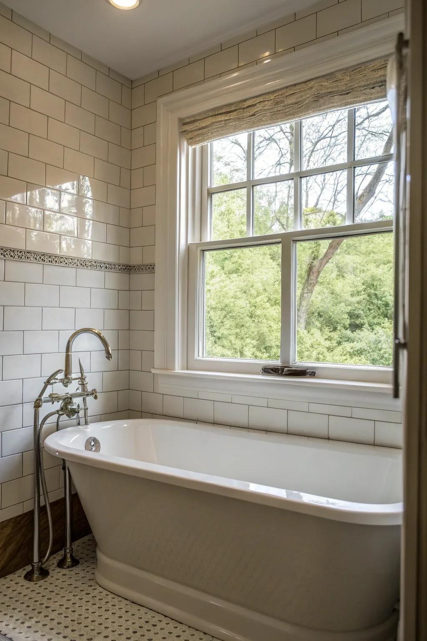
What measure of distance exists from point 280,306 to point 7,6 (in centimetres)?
207

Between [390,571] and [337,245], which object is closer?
[390,571]

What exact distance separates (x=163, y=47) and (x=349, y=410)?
230 centimetres

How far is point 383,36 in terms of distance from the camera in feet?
6.79

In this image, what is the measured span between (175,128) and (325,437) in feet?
6.59

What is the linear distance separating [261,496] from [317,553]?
0.85ft

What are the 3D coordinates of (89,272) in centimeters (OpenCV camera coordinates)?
(-74, -29, 272)

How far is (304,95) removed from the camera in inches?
91.7

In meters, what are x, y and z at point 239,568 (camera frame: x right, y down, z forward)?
(0.10, 0.93, 1.69)

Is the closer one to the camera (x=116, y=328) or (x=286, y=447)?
(x=286, y=447)

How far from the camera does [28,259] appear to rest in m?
2.37

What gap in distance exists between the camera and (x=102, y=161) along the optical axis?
2820 mm

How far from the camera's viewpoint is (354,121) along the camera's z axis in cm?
231

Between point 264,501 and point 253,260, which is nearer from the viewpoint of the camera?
point 264,501

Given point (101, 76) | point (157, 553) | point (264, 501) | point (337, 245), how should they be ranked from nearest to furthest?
point (264, 501) → point (157, 553) → point (337, 245) → point (101, 76)

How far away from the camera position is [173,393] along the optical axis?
279 cm

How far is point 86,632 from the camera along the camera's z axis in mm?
1794

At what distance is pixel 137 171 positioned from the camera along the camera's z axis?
298 cm

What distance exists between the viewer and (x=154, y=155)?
290 centimetres

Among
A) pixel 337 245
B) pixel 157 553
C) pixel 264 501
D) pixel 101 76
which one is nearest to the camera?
pixel 264 501

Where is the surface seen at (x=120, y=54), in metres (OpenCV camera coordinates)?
(-0.56, -1.60, 2.73)

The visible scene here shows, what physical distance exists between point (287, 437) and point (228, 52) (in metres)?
2.14

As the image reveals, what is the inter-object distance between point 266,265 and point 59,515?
1807mm
